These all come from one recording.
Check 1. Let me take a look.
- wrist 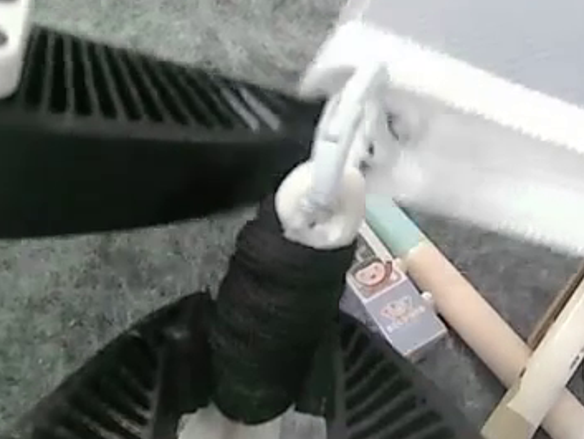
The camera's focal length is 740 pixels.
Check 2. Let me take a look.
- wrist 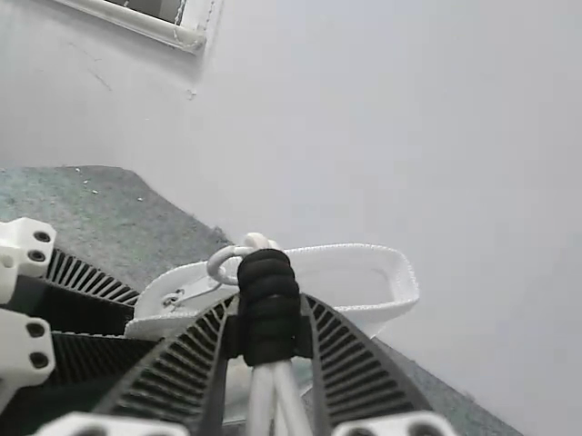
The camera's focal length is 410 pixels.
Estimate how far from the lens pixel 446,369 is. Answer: 49 centimeters.
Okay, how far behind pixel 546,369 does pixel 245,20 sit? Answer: 13 centimeters.
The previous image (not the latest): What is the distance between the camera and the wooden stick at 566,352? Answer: 19 centimeters.
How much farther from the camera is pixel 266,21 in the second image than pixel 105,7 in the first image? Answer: 29 centimeters.
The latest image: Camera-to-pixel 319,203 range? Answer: 55 centimeters.
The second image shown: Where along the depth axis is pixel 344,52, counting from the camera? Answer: 50 centimeters.
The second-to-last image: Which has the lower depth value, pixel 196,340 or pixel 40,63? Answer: Pixel 40,63.
